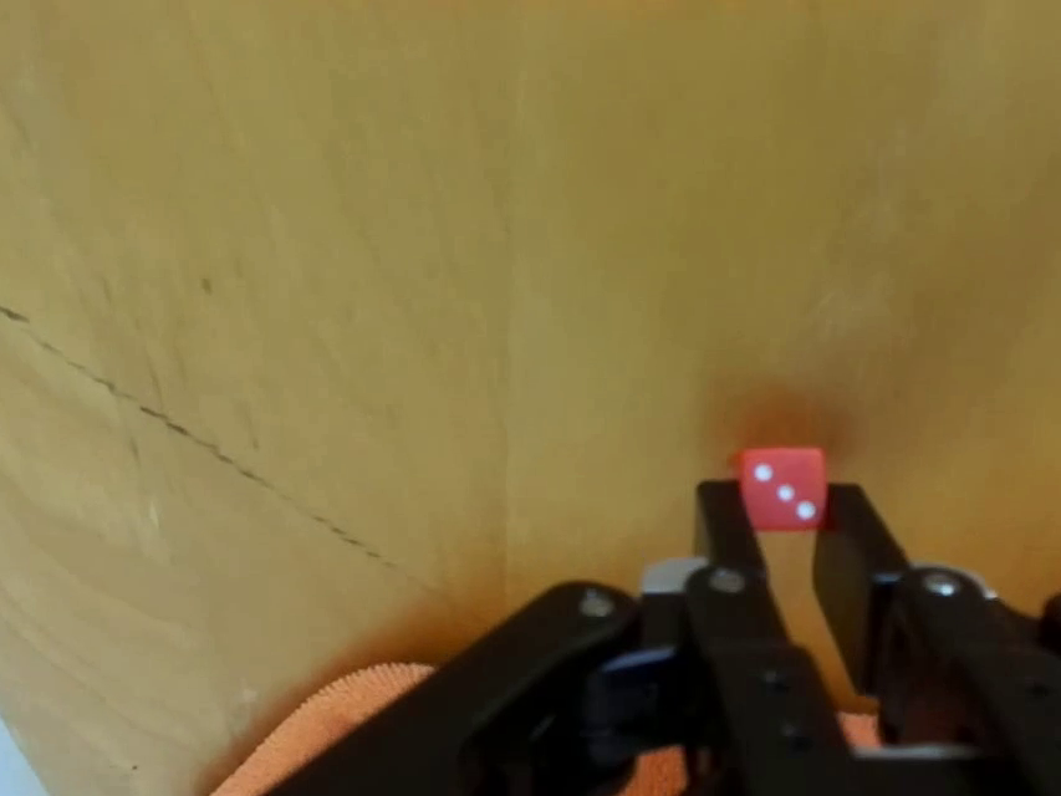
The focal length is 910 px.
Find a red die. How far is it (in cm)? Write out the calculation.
Position in the image: (786, 486)
Endpoints: (739, 489), (827, 489)
Apparent span = 827 - 739 = 88 px
Physical span ≈ 1.6 cm
Depth = focal length * physical span / apparent span = 910 * 1.6 / 88 = 16.5 cm
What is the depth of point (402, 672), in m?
0.218
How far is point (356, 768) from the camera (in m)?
0.090
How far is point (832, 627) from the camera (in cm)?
15.9
